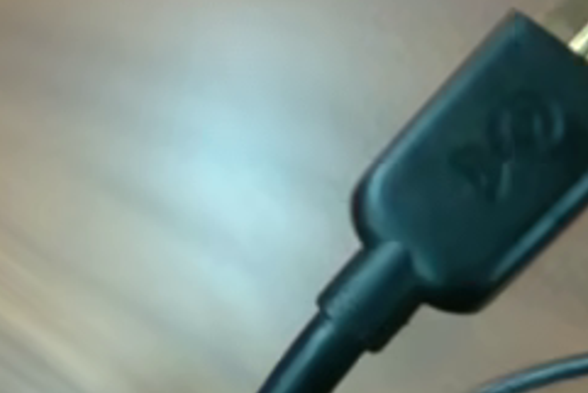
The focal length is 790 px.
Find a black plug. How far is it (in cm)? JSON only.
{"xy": [530, 130], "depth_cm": 6.9}
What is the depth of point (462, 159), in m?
0.071
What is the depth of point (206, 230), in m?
0.406
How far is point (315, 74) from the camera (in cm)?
38.9
